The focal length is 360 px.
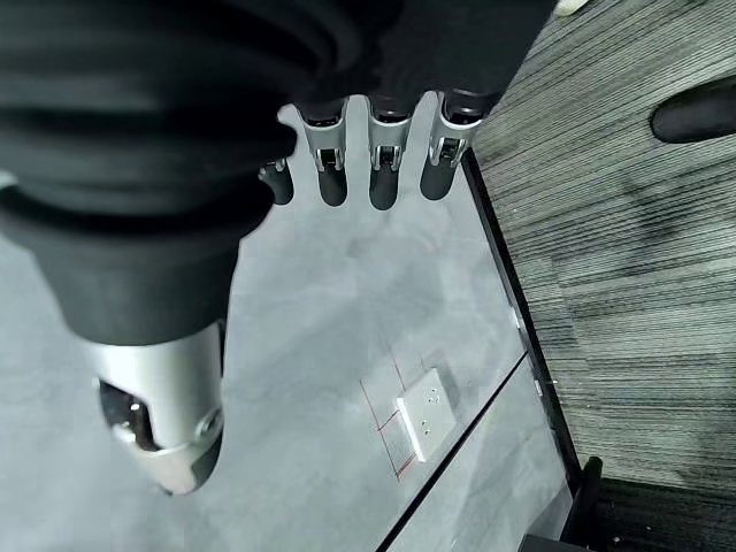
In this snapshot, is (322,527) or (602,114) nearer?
(322,527)

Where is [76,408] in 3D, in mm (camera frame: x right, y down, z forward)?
(-169, 71, 225)

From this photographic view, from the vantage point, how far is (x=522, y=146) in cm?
63.7

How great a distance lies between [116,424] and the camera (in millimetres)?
75

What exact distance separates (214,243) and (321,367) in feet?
1.017

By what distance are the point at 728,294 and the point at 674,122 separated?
0.890ft

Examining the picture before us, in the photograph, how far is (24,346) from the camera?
213 mm

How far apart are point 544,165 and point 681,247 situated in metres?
0.241

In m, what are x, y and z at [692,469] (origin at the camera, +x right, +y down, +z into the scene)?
(0.619, 0.318, 0.645)

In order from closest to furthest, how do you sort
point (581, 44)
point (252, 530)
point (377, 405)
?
point (252, 530)
point (377, 405)
point (581, 44)

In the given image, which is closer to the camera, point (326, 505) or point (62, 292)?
point (62, 292)

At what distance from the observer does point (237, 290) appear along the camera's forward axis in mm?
309

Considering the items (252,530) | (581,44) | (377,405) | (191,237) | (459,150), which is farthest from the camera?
(581,44)

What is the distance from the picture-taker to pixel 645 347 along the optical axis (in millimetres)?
631

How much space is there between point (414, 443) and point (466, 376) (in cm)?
14.6

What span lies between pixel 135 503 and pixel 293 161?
0.315m

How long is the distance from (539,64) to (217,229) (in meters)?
0.718

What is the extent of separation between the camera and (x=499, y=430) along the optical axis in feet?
1.904

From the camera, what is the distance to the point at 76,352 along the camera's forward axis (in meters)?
0.229

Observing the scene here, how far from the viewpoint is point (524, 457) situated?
2.058 feet

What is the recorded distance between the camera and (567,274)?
663 millimetres

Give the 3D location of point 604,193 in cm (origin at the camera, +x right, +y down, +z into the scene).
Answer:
(41.4, -16.3, 59.1)

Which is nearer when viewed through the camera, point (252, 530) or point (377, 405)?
point (252, 530)
